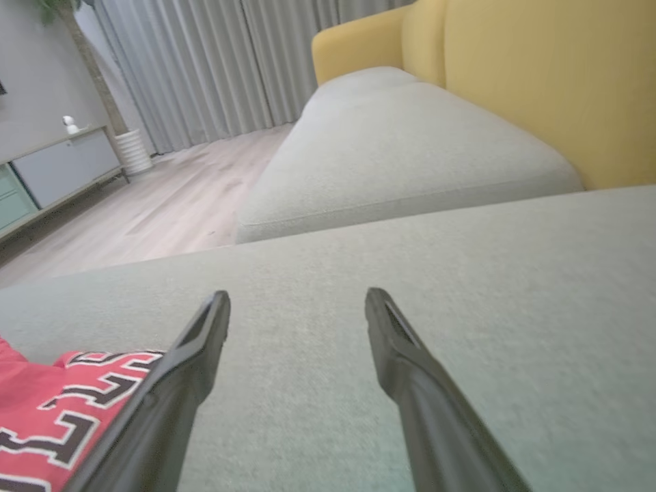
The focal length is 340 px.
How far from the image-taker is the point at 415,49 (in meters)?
1.850

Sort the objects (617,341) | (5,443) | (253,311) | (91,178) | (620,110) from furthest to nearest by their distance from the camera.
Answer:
1. (91,178)
2. (620,110)
3. (253,311)
4. (617,341)
5. (5,443)

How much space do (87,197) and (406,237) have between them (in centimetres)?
316.4

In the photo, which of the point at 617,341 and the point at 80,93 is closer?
the point at 617,341

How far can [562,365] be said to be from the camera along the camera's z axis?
0.590ft

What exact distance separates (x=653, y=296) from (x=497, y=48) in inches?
32.06

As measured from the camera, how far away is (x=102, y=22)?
3.147m

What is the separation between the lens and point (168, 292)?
1.053 ft

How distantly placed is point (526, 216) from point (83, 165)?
2842 mm

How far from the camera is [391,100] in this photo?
42.17 inches

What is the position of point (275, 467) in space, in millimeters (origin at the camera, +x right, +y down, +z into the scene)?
(-26, 109, 155)

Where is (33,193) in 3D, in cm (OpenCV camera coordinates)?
(-179.1, -32.8, 188.7)

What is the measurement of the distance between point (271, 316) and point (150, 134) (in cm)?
411.7

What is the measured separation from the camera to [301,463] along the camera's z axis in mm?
155

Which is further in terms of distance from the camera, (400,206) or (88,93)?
(88,93)

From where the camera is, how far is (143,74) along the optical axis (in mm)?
3366

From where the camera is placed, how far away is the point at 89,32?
2992 millimetres

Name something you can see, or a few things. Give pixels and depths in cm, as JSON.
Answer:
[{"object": "jersey", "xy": [5, 424], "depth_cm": 15.3}]
